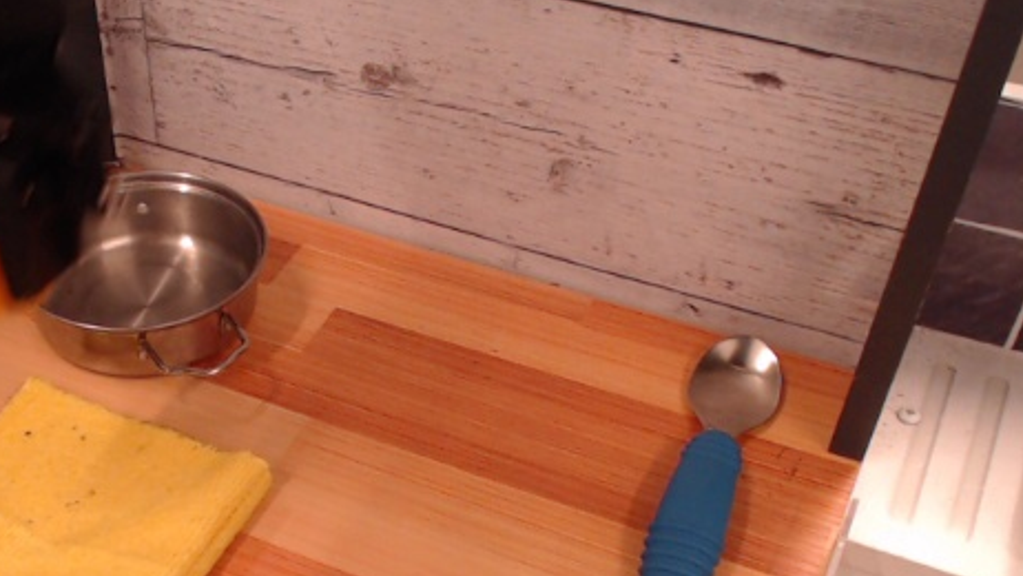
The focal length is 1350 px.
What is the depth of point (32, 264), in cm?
37.2
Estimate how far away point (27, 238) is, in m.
0.364
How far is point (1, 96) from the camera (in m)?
0.350
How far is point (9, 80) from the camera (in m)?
0.355
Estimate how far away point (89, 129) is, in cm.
33.8
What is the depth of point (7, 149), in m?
0.356
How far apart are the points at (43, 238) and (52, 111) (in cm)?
4.8
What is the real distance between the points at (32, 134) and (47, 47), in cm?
2.8
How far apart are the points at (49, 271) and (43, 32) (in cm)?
6.7
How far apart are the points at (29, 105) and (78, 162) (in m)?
0.019
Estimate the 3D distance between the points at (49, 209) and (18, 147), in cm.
2.0
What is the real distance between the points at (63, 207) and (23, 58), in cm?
4.1
